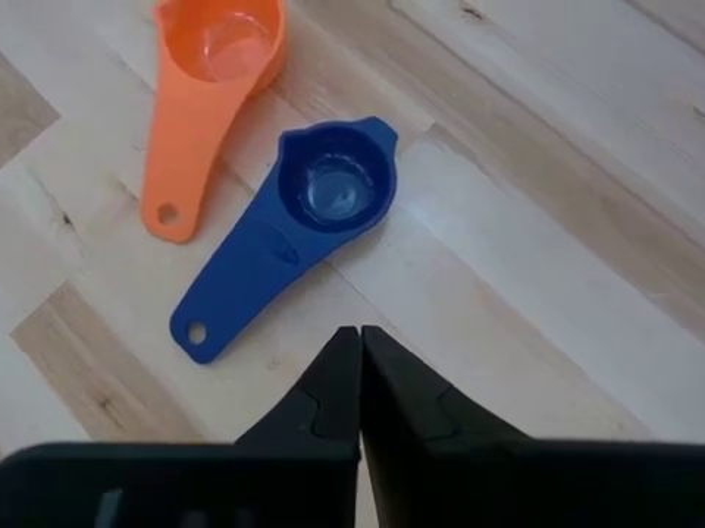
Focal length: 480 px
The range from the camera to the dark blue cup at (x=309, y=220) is 21.4 centimetres.
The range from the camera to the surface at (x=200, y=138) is 20.8 centimetres.
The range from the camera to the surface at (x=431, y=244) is 22.3 centimetres.
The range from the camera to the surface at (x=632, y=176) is 22.9 centimetres.
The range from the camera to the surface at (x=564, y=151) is 23.2 centimetres.
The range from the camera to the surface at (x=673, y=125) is 23.4 centimetres.
